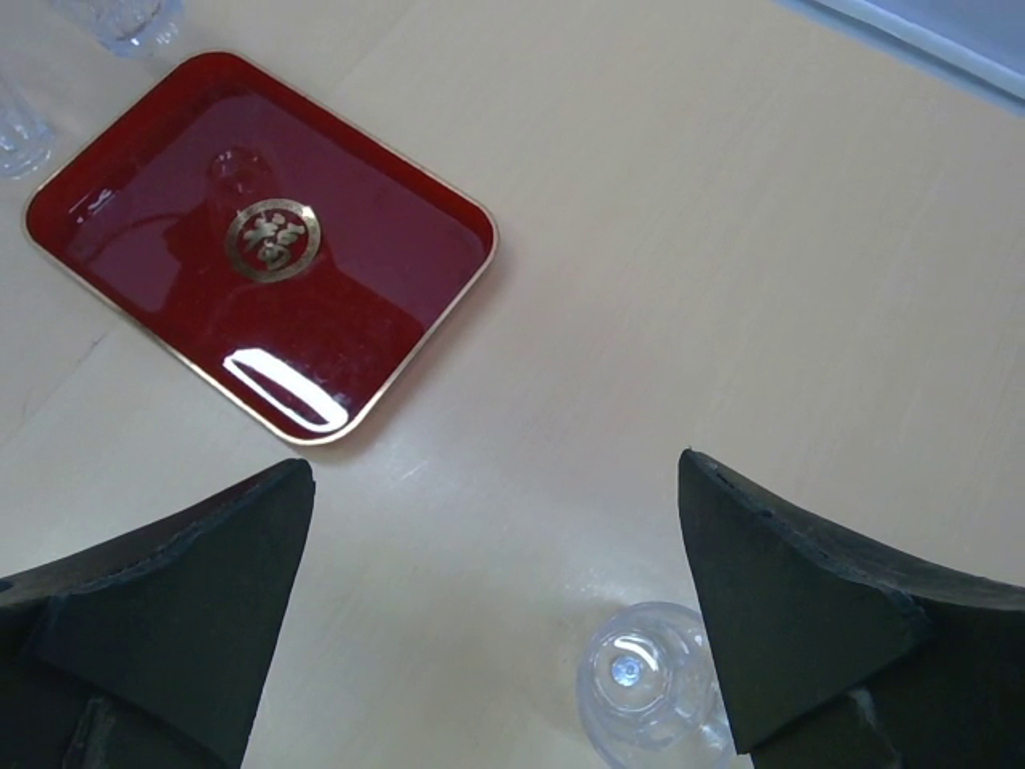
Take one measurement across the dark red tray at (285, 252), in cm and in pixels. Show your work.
True span ≈ 16.8 cm
Opposite edges: (168, 347), (345, 123)
Apparent span = √((345 − 168)² + (347 − 123)²) = 285 px
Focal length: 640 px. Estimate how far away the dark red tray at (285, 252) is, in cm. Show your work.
Depth = focal length × true span / apparent span = 640 × 16.8 / 285 = 37.7 cm
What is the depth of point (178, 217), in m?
0.371
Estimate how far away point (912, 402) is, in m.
0.344
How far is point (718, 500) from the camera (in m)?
0.119
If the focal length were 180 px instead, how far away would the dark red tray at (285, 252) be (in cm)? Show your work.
Depth = focal length × true span / apparent span = 180 × 16.8 / 285 = 10.6 cm
